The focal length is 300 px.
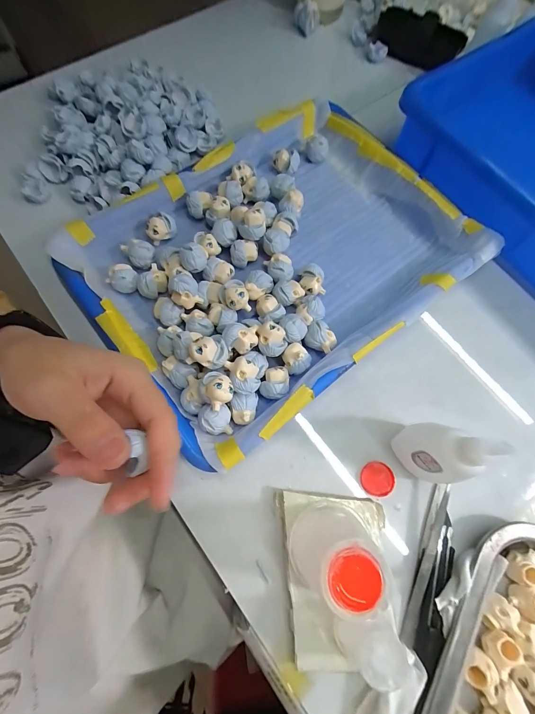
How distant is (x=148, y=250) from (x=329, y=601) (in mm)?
288

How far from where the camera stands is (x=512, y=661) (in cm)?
19.2

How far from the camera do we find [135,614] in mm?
265

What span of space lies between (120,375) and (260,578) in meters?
0.176

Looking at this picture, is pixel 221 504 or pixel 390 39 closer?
pixel 221 504

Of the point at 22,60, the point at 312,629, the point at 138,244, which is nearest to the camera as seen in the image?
the point at 312,629

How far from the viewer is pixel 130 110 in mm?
305

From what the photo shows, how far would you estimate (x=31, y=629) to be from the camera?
18.2 centimetres

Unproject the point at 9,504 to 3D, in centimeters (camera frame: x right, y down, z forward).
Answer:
(-15.1, 8.6, 17.6)

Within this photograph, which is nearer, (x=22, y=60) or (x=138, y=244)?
(x=138, y=244)

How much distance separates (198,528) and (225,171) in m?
0.324

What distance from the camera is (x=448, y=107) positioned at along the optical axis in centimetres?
33.0

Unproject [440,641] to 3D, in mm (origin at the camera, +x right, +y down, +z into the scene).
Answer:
(116, 190, 201)

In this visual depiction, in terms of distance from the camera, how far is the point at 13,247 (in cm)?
28.6

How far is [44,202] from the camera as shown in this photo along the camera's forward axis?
304 millimetres

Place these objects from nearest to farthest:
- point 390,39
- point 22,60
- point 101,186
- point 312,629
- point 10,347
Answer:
point 10,347 → point 312,629 → point 101,186 → point 390,39 → point 22,60

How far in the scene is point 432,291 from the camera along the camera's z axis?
261 millimetres

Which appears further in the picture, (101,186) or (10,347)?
(101,186)

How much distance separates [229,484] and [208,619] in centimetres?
19.1

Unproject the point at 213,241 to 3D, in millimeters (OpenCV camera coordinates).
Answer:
(-49, -104, 273)

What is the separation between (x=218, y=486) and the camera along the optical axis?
23.6cm

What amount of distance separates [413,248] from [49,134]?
0.395 meters

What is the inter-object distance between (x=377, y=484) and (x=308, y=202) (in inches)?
10.74
